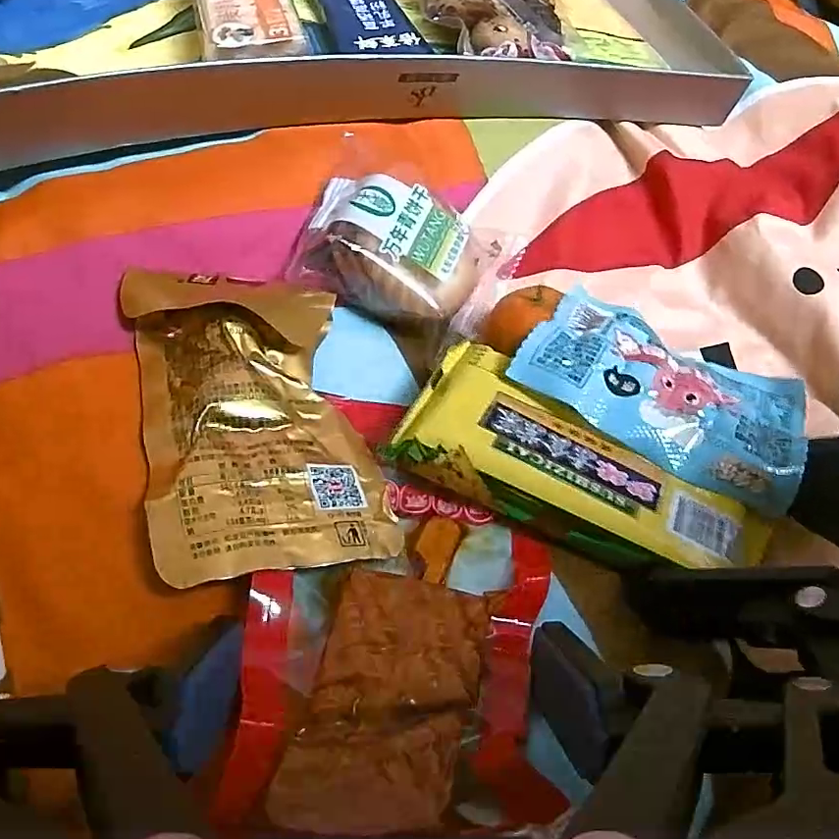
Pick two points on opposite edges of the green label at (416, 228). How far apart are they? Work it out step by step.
Actual size ≈ 4.1 cm
Edges: (351, 192), (462, 254)
Size in the image = √((462 − 351)² + (254 − 192)²) = 127 px
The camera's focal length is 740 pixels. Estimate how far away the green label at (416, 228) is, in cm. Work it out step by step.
Depth = focal length × actual size ÷ size in the image = 740 × 4.1 ÷ 127 = 23.9 cm
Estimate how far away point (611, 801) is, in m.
0.067
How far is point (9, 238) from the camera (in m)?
0.202
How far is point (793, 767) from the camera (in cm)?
6.8
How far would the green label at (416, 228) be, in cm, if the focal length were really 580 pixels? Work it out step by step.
Depth = focal length × actual size ÷ size in the image = 580 × 4.1 ÷ 127 = 18.7 cm
